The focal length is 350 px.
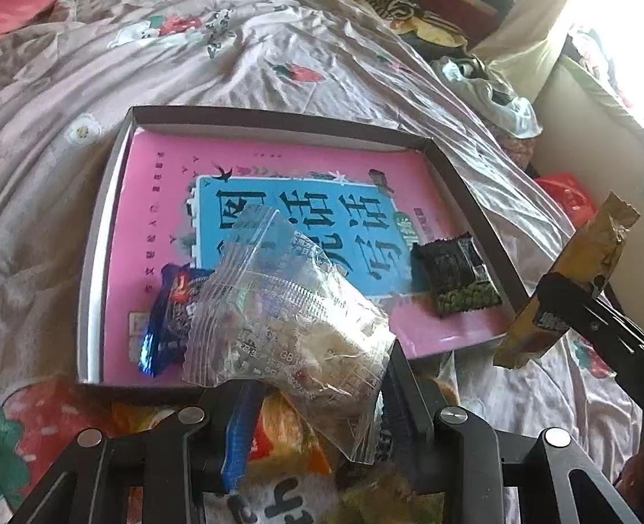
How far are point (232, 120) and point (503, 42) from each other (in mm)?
1688

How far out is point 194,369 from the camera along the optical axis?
0.355ft

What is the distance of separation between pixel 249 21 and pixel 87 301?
0.544 m

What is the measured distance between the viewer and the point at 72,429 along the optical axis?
0.122 m

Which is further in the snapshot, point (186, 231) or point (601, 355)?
point (186, 231)

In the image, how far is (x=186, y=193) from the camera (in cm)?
24.4

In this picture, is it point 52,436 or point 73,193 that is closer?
point 52,436

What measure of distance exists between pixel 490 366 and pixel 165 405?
0.231 m

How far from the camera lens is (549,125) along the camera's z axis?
1.412 metres

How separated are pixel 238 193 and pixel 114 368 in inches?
6.15

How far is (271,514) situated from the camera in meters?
0.143

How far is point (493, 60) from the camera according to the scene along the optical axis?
1357mm

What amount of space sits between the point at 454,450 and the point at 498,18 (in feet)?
6.620

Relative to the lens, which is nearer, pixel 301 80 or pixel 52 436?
pixel 52 436

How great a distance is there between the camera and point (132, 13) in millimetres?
414

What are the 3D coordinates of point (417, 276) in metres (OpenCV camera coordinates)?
(0.074, 0.011, 0.265)

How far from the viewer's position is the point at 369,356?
0.104 m

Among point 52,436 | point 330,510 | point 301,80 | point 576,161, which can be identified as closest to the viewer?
point 52,436

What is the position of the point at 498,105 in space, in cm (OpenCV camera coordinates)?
(67.4, -59.8, 113.0)

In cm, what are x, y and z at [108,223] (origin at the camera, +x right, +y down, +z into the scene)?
(-14.1, -2.5, 20.1)

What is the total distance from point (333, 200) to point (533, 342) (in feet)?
0.612

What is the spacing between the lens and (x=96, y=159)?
0.224m

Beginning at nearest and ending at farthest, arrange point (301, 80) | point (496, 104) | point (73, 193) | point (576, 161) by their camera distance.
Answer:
point (73, 193) → point (301, 80) → point (496, 104) → point (576, 161)
